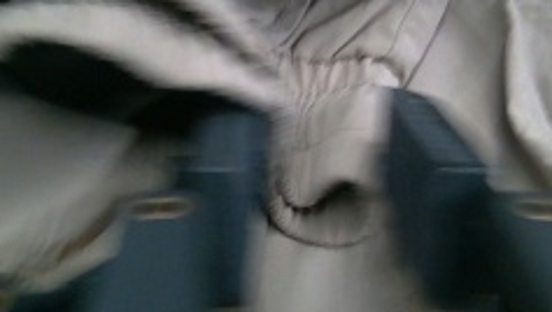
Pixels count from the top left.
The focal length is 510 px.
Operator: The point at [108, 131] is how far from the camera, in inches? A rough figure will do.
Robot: approx. 4 in
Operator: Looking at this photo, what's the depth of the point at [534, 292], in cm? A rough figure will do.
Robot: approx. 6 cm
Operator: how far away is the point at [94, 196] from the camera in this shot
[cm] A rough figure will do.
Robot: approx. 10 cm
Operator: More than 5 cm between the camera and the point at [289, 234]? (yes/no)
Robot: yes
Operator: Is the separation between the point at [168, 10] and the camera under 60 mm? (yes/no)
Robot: no
